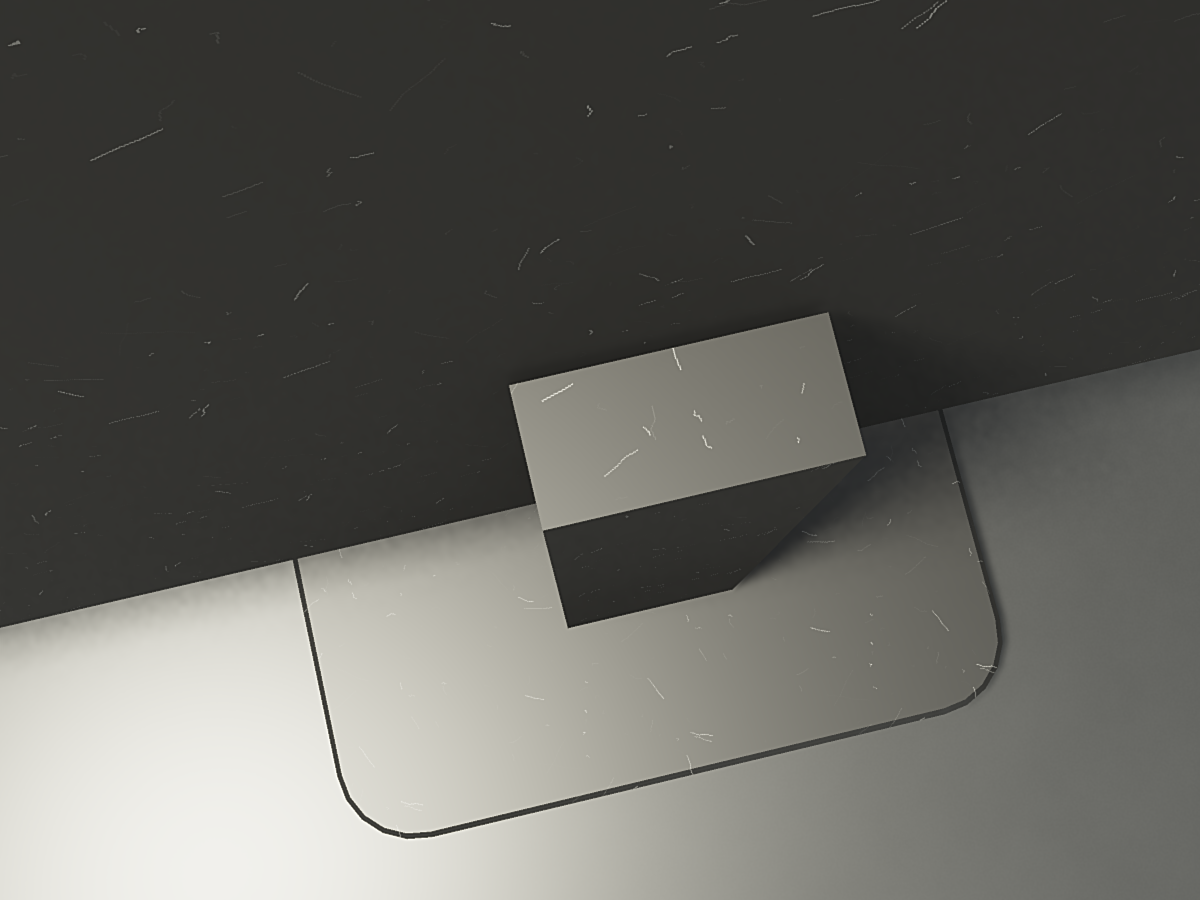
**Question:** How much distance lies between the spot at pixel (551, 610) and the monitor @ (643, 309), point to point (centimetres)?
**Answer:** 29.7 cm.

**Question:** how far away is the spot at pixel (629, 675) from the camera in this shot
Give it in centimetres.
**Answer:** 53.9 cm.

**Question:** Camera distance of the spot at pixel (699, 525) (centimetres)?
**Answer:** 32.5 cm.

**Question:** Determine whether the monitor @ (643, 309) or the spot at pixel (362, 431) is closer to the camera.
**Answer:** The monitor @ (643, 309).

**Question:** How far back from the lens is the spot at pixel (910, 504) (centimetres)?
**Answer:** 54.9 cm.

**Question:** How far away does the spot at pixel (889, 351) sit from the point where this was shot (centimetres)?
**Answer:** 33.9 cm.

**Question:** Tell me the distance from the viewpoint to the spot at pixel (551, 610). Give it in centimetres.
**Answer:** 54.3 cm.

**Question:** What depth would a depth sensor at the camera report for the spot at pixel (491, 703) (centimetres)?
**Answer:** 53.8 cm.

